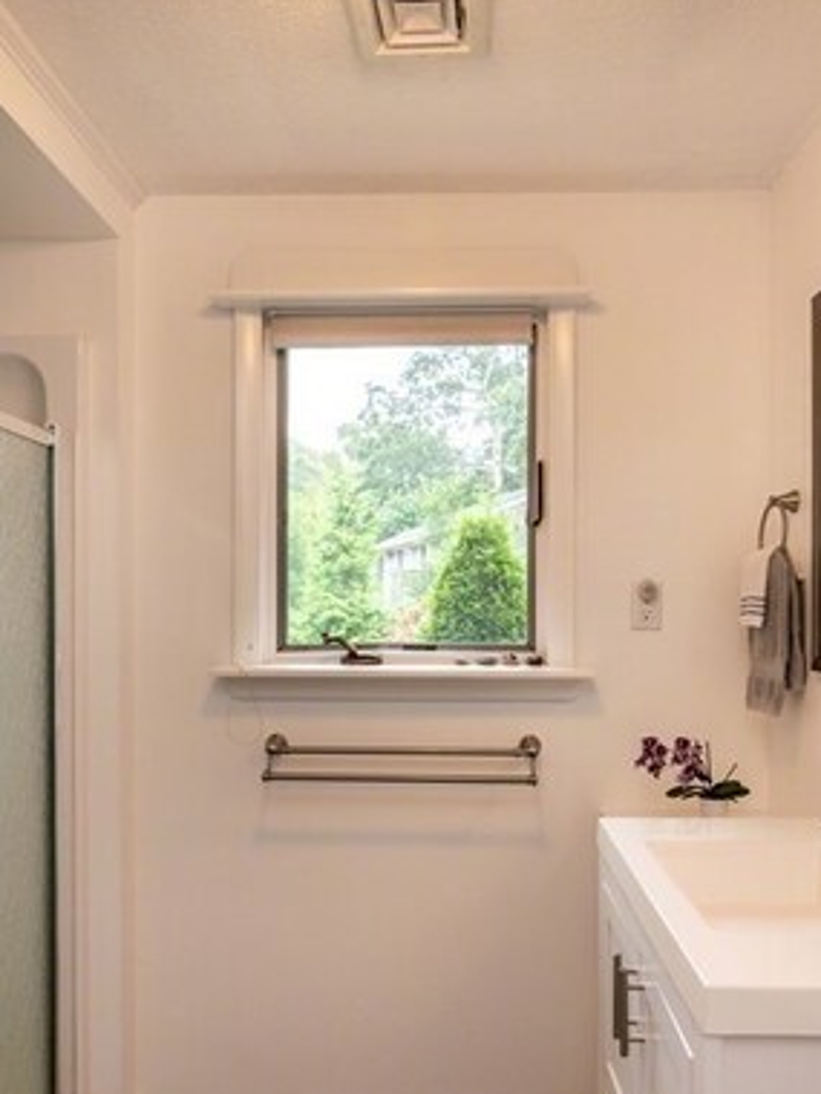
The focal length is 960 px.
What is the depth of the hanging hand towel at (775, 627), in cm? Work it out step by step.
Edges: (779, 544), (776, 713)
True span ≈ 34.3 cm
Span in the image = √((779 - 776)² + (713 - 544)²) = 169 px
Distance = focal length × true span / span in the image = 960 × 34.3 / 169 = 194.8 cm
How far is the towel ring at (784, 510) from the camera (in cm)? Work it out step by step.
Edges: (784, 491), (761, 549)
True span ≈ 13.5 cm
Span in the image = √((784 - 761)² + (549 - 491)²) = 62 px
Distance = focal length × true span / span in the image = 960 × 13.5 / 62 = 209.0 cm
